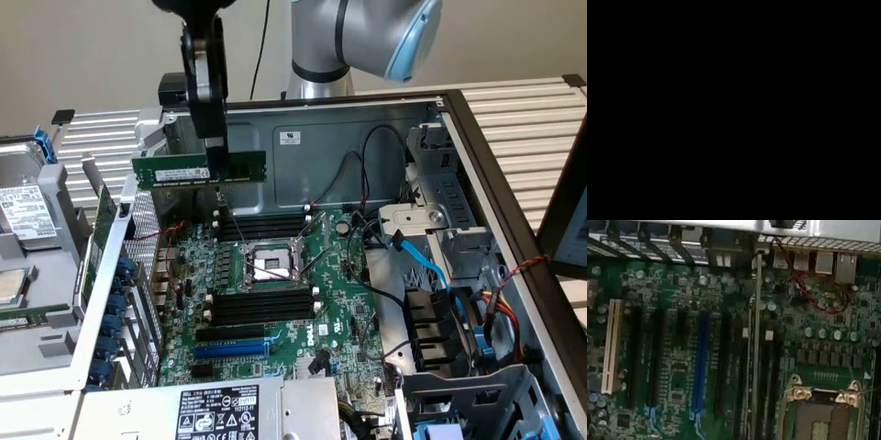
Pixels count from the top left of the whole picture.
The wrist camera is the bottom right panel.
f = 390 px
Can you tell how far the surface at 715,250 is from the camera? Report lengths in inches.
~10.0 inches
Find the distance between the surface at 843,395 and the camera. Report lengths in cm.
~36.2 centimetres
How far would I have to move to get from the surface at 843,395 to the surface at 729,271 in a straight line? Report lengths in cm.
~15.6 centimetres
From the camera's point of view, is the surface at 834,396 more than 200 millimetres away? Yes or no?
yes
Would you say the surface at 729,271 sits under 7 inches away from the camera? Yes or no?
no
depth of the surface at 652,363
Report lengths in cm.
~35.5 centimetres
